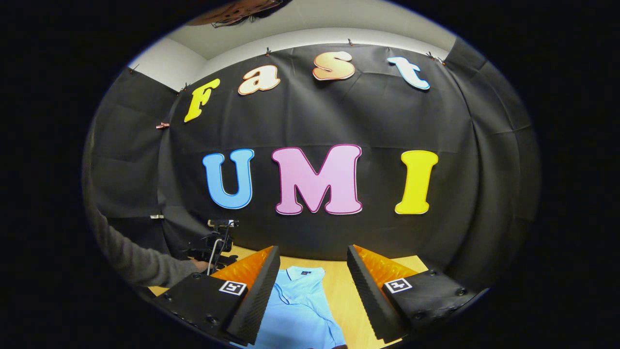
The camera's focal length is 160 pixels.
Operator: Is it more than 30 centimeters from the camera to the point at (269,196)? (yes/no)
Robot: yes
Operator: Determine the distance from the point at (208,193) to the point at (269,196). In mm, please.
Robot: roughly 353 millimeters
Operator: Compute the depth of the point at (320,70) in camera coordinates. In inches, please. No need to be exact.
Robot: The depth is 21 inches.
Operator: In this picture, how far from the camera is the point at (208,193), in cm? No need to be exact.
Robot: Roughly 67 centimeters from the viewpoint.
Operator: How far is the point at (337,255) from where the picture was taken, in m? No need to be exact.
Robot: Maybe 0.67 meters.
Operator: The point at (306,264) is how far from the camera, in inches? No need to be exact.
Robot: Roughly 26 inches.
